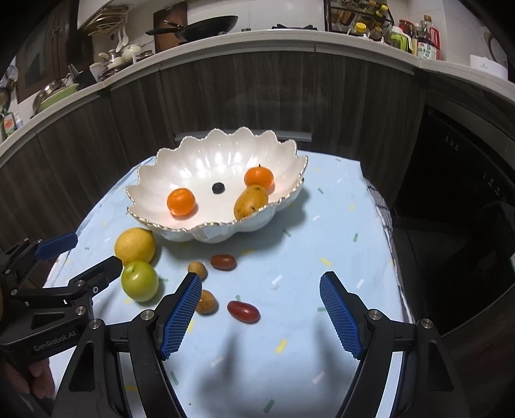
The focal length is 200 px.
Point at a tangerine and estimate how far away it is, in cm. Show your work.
Pixel: (181, 202)
Edges: (181, 187), (181, 216)
Size in the image = 216 − 187 = 29 px
Real size ≈ 4.2 cm
Distance from the camera = focal length × real size / size in the image = 200 × 4.2 / 29 = 29.0 cm
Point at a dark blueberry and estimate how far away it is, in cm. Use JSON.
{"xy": [219, 187], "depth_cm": 32.3}
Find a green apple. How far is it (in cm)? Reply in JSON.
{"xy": [140, 279], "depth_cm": 17.9}
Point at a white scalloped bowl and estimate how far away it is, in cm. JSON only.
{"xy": [222, 157], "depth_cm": 38.4}
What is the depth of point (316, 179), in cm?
35.0
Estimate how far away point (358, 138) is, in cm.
61.6
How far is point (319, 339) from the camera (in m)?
0.16
